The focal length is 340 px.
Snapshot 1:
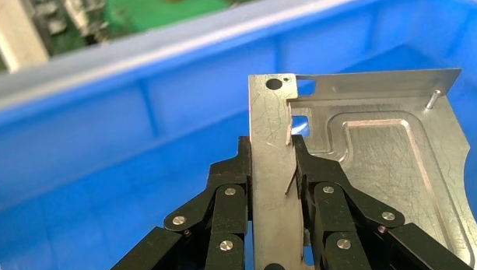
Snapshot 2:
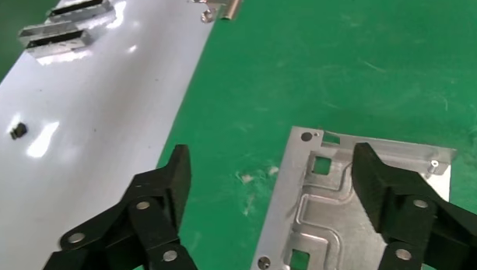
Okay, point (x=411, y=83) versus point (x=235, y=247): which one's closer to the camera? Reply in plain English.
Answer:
Point (x=235, y=247) is closer to the camera.
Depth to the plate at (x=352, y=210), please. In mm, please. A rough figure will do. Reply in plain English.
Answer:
The plate at (x=352, y=210) sits about 230 mm away.
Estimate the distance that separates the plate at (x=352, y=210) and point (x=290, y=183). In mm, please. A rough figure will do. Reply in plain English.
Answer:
48 mm
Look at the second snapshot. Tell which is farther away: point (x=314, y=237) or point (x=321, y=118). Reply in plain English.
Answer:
That would be point (x=321, y=118).
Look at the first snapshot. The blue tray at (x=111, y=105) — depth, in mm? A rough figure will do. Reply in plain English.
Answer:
It's about 233 mm away.
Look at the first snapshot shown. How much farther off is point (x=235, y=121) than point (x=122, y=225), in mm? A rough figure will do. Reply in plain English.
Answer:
It's 64 mm deeper.
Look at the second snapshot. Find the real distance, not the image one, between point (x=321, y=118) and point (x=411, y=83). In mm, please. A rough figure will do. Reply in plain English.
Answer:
83 mm or so.
